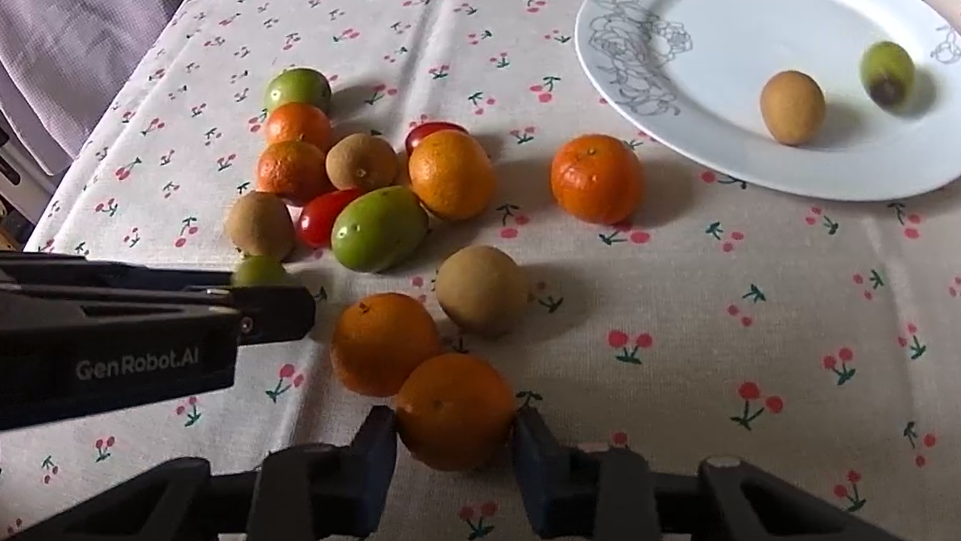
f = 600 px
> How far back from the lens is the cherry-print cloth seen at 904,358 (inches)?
5.8 in
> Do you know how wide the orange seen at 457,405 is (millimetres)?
28 mm
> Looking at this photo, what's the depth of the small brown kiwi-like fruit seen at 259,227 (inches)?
8.9 in
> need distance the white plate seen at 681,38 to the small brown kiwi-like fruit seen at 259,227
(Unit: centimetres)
20.8 cm
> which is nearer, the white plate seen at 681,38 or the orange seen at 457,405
the orange
